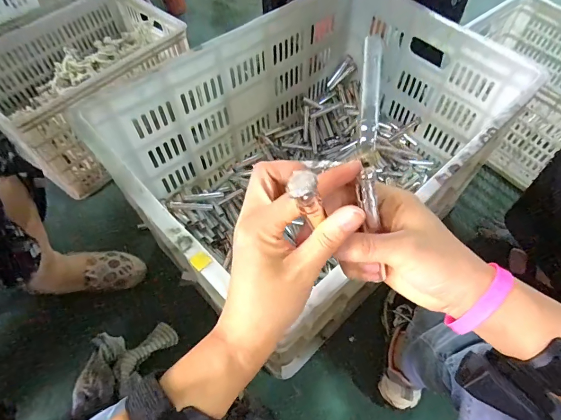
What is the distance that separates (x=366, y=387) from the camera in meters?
0.688

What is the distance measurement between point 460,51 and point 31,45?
1.009 meters

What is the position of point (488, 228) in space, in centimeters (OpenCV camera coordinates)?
(53.6, 4.7, 85.9)

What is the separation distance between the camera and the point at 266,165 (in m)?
0.249

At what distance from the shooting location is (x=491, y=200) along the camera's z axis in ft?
3.060

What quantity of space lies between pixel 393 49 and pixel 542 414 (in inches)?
30.14

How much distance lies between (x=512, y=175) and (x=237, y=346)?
1024 millimetres

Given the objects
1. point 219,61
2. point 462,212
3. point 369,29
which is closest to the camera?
point 219,61

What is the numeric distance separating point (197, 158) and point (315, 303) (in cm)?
50.8

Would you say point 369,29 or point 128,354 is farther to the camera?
point 369,29

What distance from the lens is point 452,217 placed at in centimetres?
93.4

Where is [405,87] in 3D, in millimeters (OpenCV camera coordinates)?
(302, -293, 833)

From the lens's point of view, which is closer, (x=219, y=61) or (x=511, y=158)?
(x=219, y=61)

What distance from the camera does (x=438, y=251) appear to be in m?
0.225

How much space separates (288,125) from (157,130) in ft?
1.183

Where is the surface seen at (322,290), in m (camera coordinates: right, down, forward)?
(0.048, 0.090, 0.386)

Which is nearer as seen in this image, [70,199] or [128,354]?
[128,354]

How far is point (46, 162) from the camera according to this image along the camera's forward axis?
85.3 cm

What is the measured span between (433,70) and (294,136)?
368 mm

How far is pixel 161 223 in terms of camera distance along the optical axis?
44.8 cm

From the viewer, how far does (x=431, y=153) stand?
879 millimetres

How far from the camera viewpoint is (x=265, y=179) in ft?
0.810

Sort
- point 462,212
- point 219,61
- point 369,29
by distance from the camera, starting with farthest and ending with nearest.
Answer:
point 462,212 > point 369,29 > point 219,61
